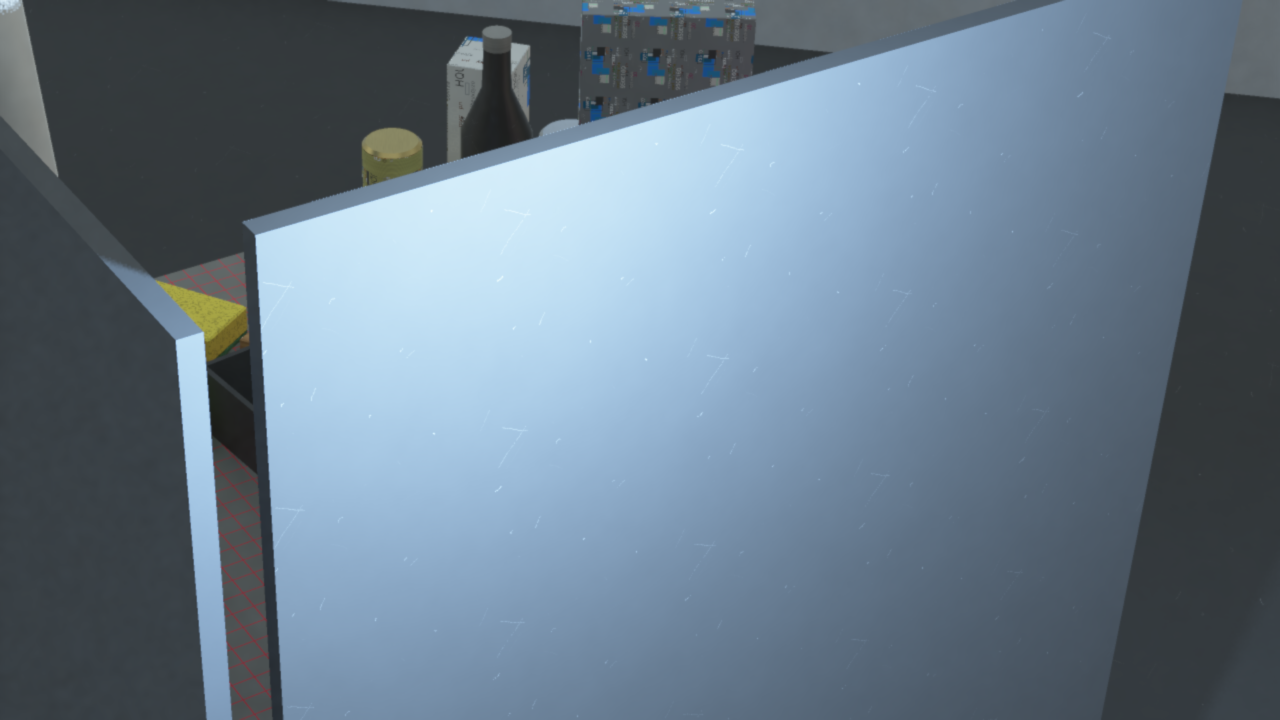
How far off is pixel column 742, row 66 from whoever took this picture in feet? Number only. 8.2
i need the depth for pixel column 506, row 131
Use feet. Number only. 8.2
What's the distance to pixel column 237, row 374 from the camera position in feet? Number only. 7.8
